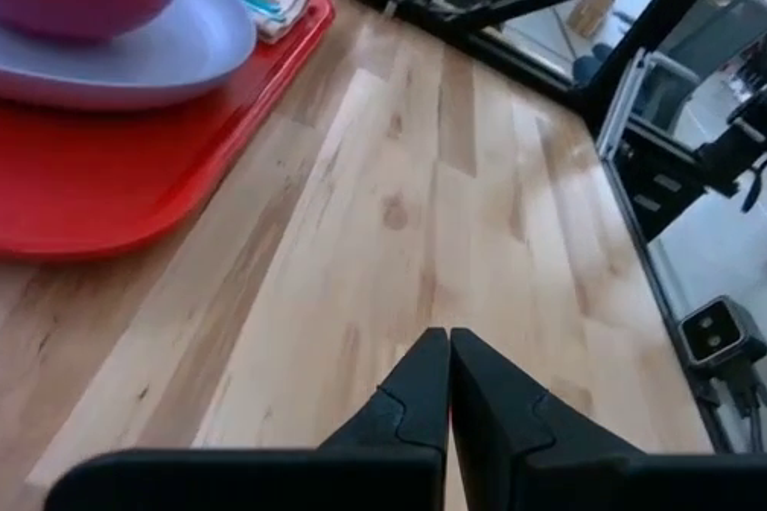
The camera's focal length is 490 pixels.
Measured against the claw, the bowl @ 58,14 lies left.
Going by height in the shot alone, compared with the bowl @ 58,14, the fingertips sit lower.
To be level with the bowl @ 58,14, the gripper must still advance 7 in.
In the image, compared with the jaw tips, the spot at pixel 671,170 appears higher.
